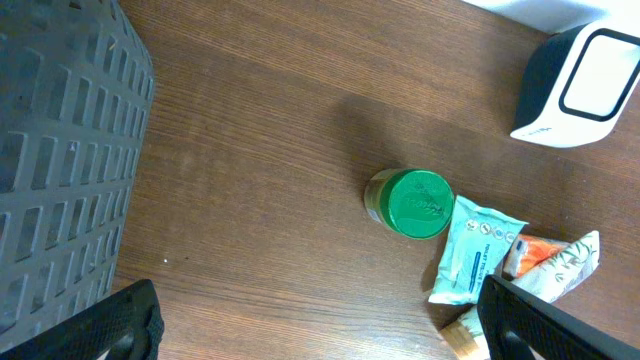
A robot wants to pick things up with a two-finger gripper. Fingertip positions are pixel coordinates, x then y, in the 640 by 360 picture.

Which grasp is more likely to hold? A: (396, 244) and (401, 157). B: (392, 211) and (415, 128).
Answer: A

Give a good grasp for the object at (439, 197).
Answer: [[400, 243], [418, 160]]

